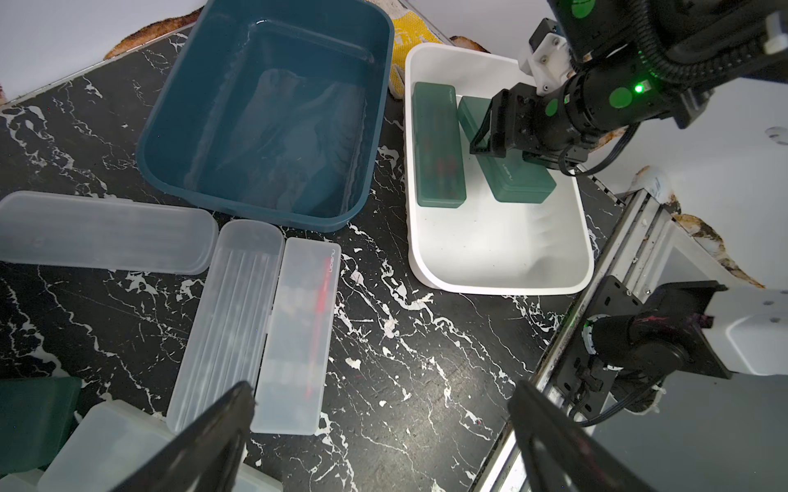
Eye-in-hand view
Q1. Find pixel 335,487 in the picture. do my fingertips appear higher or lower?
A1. In the picture, the fingertips appear higher than pixel 335,487.

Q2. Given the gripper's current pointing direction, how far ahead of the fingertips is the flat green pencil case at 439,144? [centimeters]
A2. The forward distance from the fingertips along the gripper's axis to the flat green pencil case at 439,144 is 33.0 centimeters.

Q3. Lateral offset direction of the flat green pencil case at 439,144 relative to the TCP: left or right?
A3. To reach the flat green pencil case at 439,144, the hand has to go right.

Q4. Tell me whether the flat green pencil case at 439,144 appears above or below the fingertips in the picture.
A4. The flat green pencil case at 439,144 appears above the fingertips in the picture.

